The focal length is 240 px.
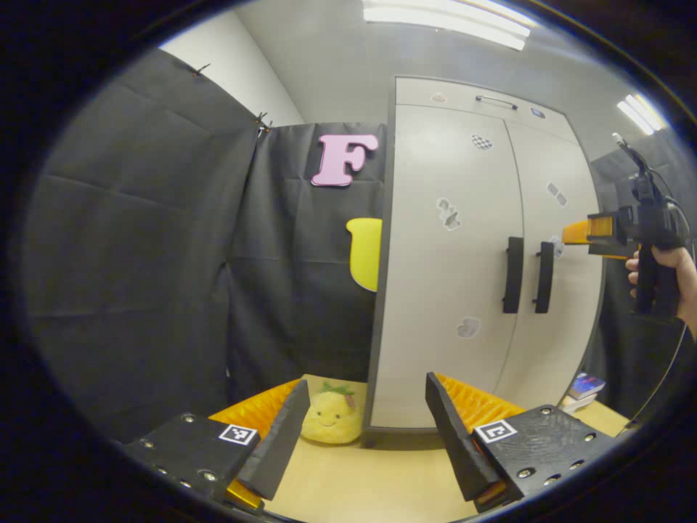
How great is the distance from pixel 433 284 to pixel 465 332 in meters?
0.118

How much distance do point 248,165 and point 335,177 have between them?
0.455 m

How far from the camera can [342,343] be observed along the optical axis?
0.884 meters

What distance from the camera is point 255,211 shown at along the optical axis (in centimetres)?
91.9

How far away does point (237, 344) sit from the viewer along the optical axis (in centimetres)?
89.7

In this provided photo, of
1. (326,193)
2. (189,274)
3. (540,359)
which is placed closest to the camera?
(540,359)

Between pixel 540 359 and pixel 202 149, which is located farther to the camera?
pixel 202 149

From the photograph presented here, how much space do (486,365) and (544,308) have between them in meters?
0.163

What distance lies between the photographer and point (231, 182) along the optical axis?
2.925 feet

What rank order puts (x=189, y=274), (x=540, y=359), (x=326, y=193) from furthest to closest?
(x=326, y=193) > (x=189, y=274) > (x=540, y=359)

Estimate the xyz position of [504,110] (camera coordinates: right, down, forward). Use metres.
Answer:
(0.367, -0.420, 0.346)

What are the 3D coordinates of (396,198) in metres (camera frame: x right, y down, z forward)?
(0.083, -0.126, 0.389)

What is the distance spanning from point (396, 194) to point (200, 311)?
78.3cm

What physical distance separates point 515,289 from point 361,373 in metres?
0.766

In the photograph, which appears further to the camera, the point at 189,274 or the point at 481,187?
the point at 189,274

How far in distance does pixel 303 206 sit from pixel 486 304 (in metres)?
0.811

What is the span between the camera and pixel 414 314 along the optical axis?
1.238ft

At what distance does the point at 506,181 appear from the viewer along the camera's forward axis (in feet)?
1.132

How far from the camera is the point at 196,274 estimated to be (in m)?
0.713

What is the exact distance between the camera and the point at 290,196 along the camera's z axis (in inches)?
37.26

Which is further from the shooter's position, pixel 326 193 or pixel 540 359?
pixel 326 193

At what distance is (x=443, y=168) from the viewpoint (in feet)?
1.226

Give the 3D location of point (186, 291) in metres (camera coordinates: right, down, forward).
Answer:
(-0.565, 0.115, 0.657)
